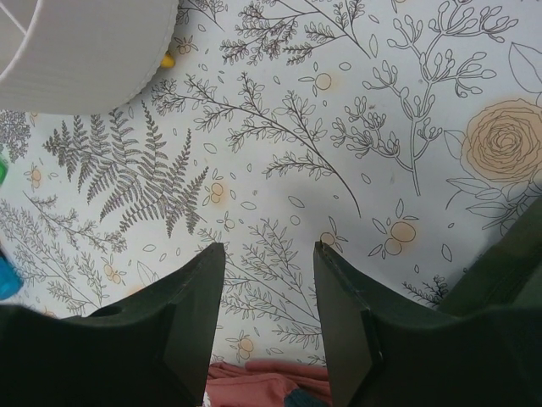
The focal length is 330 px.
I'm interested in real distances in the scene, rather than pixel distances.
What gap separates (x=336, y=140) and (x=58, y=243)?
0.828 ft

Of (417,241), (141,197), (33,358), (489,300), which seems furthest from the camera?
(141,197)

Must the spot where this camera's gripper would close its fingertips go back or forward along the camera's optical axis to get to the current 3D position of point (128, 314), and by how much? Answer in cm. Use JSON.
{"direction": "back", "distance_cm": 7.8}

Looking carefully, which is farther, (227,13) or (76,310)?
(76,310)

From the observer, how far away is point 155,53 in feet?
0.629

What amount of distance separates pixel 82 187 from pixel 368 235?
0.730 feet

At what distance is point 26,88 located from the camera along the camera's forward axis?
15.0 centimetres

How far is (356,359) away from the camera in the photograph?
75 mm

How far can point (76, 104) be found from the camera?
0.187 metres

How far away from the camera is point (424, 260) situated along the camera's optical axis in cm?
17.9

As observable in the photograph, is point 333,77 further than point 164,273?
No

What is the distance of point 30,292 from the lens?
311mm

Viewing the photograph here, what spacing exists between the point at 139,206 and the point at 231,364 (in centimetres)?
13.3

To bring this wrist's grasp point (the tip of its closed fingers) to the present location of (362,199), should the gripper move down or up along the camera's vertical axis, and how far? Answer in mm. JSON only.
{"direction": "up", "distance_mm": 23}

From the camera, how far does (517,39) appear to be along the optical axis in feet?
0.494

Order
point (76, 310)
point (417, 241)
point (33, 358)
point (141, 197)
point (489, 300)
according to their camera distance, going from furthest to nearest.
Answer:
1. point (76, 310)
2. point (141, 197)
3. point (417, 241)
4. point (489, 300)
5. point (33, 358)

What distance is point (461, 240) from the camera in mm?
171

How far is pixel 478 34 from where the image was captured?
0.510 ft

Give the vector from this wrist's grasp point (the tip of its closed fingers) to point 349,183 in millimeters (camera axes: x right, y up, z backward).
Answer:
(45, 32, -39)

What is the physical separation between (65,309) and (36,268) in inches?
1.87

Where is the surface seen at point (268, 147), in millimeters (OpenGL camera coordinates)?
(-1, 36, -202)

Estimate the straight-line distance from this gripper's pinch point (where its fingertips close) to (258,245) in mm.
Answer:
66

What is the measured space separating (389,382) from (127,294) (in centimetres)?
24.9

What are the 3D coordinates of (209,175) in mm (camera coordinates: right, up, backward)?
(-41, 21, -220)

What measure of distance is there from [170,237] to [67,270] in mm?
120

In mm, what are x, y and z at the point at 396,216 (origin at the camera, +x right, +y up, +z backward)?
(68, -5, -181)

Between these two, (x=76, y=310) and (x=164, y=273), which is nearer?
(x=164, y=273)
